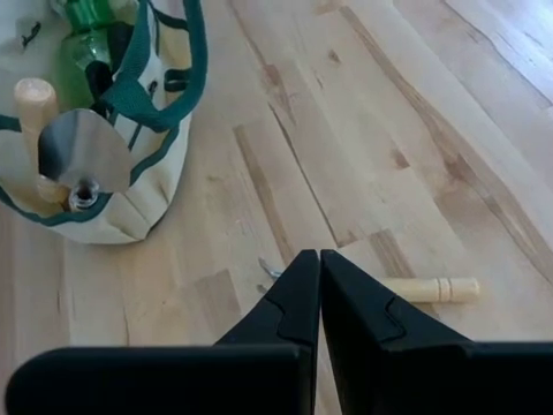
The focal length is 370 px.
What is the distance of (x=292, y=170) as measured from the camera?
1.106 ft

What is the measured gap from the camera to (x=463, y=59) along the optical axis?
367 mm

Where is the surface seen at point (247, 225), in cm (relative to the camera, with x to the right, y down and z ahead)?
(-2.4, 1.5, 31.9)

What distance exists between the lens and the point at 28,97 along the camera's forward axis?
0.588 feet

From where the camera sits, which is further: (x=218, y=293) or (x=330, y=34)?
(x=330, y=34)

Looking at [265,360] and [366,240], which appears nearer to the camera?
[265,360]

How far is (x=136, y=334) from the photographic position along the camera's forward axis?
0.289 meters

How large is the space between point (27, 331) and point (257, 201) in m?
0.212

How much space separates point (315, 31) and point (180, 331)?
34.0 cm

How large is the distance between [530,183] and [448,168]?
64mm

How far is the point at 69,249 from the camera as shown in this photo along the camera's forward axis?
0.334 metres

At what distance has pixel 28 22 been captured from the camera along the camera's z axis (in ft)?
0.721

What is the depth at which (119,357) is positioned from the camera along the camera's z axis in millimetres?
36

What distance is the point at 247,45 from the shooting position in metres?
0.424

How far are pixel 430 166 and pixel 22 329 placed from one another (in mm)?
361

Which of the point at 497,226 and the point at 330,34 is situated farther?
the point at 330,34

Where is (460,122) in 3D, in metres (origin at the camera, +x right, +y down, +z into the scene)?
(0.167, -0.077, 0.333)

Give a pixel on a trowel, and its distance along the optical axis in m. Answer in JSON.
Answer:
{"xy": [67, 145], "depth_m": 0.179}
